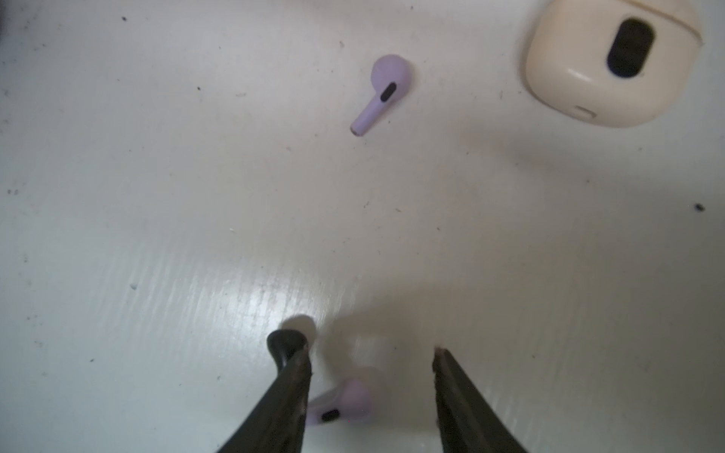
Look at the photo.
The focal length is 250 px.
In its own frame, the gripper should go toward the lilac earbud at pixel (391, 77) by 0.009 m to the right and 0.091 m up.
